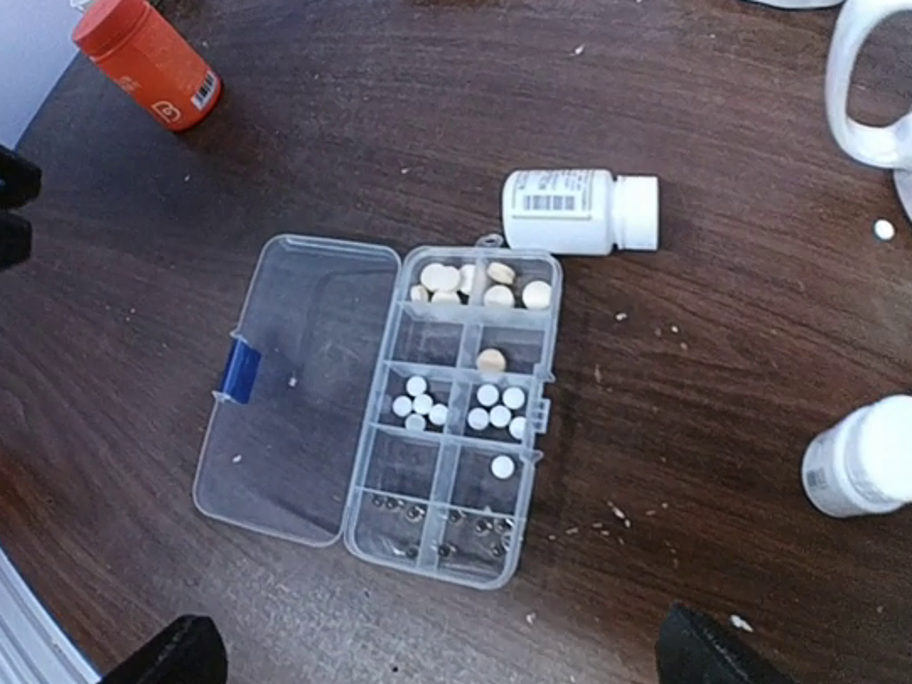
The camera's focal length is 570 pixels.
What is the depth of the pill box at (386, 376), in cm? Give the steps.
Real span ≈ 12.3 cm
Edges: (350, 550), (413, 252)
Apparent span = sqrt((413 - 350)^2 + (550 - 252)^2) = 305 px
Depth = focal length * real span / apparent span = 570 * 12.3 / 305 = 23.0 cm
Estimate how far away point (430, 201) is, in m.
0.265
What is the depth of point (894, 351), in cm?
17.1
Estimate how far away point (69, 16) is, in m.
0.531
